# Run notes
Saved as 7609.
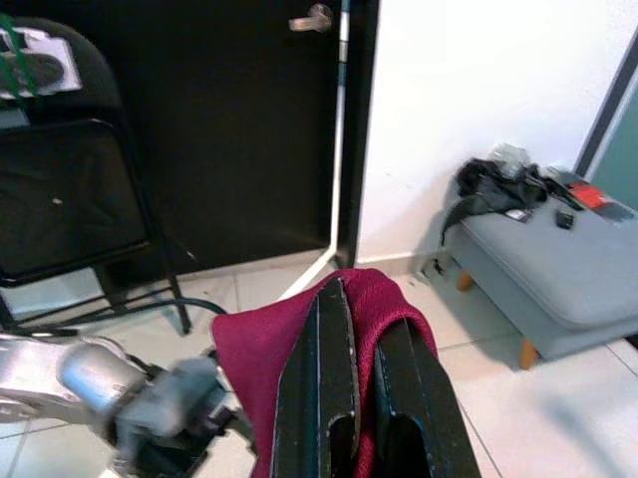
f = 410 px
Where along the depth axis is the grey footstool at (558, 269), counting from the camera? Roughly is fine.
It's roughly 97 centimeters from the lens.
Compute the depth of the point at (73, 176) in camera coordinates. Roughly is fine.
About 96 centimeters.
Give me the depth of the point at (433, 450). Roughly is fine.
Close to 6 centimeters.
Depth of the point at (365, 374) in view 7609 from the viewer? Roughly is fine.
Roughly 7 centimeters.
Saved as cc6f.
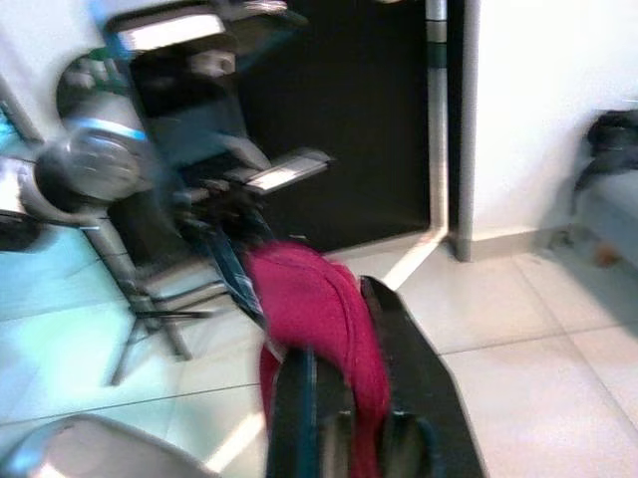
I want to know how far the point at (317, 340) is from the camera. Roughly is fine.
Its depth is about 7 centimeters.
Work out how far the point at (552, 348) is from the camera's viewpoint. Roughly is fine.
Its depth is about 101 centimeters.
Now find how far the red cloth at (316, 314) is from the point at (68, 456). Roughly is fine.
Roughly 38 centimeters in a straight line.
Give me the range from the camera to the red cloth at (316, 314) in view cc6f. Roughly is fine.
Looks like 7 centimeters.
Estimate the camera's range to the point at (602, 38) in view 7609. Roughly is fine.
I'd estimate 109 centimeters.
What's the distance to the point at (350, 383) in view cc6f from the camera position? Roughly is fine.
7 centimeters from the camera.
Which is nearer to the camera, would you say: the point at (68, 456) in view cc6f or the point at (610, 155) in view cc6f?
The point at (68, 456) in view cc6f is nearer.
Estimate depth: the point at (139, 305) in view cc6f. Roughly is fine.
126 centimeters.
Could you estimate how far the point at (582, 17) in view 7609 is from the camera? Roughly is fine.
The camera is 105 centimeters from the point at (582, 17) in view 7609.
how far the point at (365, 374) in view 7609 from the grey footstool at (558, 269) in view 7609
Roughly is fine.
Around 106 centimeters.
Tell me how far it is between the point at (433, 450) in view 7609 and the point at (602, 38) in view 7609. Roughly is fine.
~140 centimeters
